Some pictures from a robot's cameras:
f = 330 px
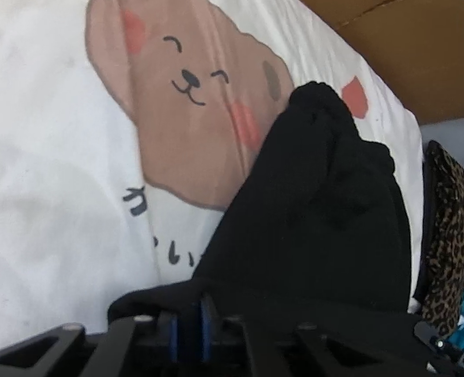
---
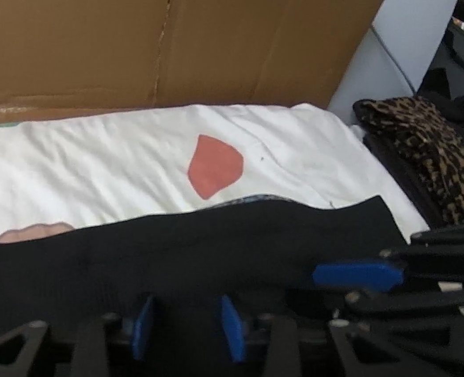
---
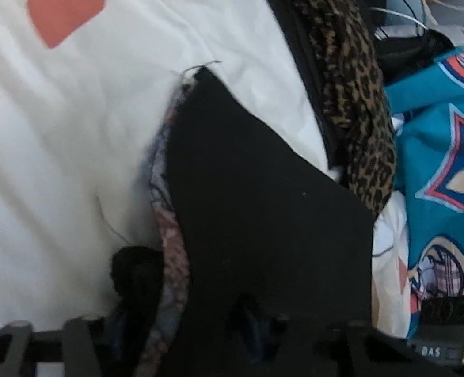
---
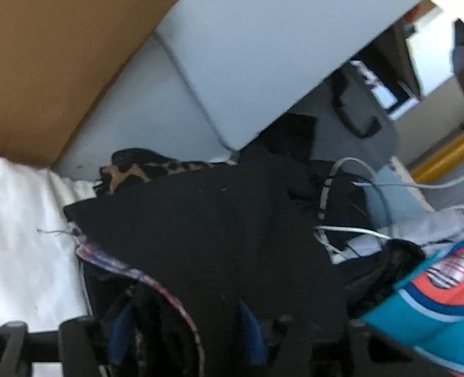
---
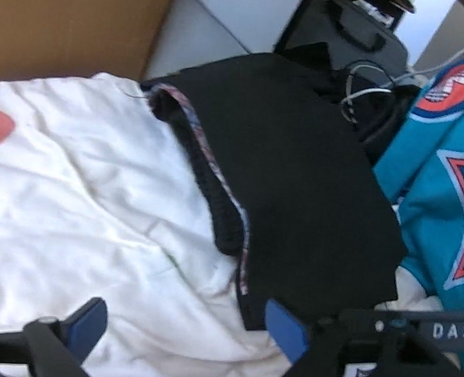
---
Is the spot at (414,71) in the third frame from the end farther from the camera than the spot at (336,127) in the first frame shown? Yes.
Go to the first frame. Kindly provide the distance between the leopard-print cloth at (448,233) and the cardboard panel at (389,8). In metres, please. 0.323
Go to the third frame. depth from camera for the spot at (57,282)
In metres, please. 0.128
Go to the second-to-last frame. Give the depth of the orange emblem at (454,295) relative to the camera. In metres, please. 0.254
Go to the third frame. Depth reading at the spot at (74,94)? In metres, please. 0.145
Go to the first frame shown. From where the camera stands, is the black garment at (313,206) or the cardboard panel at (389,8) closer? black garment
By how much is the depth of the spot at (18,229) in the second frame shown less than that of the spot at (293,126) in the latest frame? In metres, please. 0.150
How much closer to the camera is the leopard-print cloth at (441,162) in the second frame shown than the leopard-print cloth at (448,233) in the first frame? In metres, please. 0.114
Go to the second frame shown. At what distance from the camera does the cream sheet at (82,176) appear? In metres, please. 0.236
